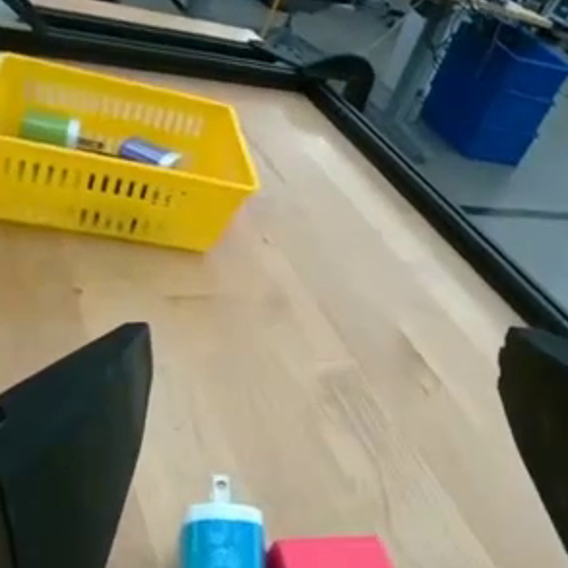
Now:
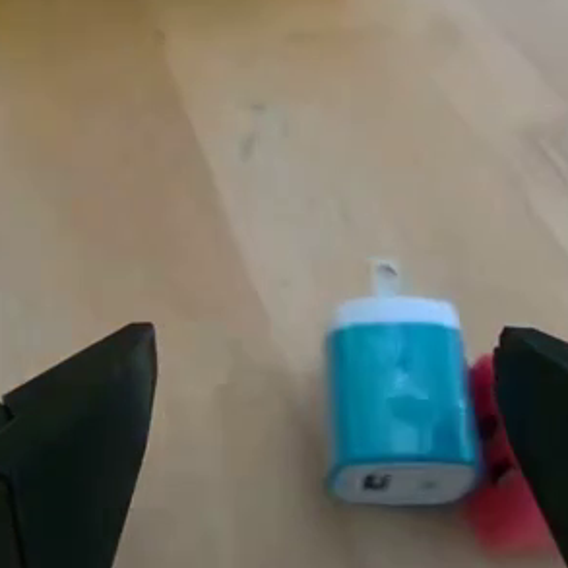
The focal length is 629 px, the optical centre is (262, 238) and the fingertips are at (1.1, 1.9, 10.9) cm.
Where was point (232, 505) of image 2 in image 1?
out of view
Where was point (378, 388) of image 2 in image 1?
[210, 563]
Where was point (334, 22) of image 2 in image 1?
[200, 287]
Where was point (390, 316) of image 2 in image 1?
[222, 516]
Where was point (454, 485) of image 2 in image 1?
out of view
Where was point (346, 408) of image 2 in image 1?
out of view
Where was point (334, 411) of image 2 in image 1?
out of view
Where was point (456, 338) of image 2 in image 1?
[260, 532]
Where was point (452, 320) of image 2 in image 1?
[259, 520]
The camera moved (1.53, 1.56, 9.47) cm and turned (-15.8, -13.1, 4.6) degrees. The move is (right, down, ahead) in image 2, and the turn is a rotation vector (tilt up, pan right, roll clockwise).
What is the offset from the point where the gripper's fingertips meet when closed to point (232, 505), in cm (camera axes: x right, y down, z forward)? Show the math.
In image 1: out of view, so can't triangulate
Depth ≈ 12.9 cm
Right of the camera = (x - centre x) × depth / focal length = (232 - 262) × 12.9 / 629 = -0.6 cm
Down from the camera = (y - centre y) × depth / focal length = (505 - 238) × 12.9 / 629 = 5.5 cm
From the fingertips = (right, down, depth) - fingertips = (-0.6, 5.5, 12.9) - (1.1, 1.9, 10.9) = (-1.7, 3.6, 2.0) cm
If I closed now, would that point be between the fingertips? no
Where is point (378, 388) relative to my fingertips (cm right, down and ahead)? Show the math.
In image 1: (210, 563)
Lens distortion: small, but the point shifts too little to triangulate reliably
Depth ≈ 12.0 cm
Right of the camera = (x - centre x) × depth / focal length = (378 - 262) × 12.0 / 629 = 2.2 cm
Down from the camera = (y - centre y) × depth / focal length = (388 - 238) × 12.0 / 629 = 2.9 cm
From the fingertips = (right, down, depth) - fingertips = (2.2, 2.9, 12.0) - (1.1, 1.9, 10.9) = (1.1, 1.0, 1.1) cm
If I closed now, would that point be between the fingertips? maybe
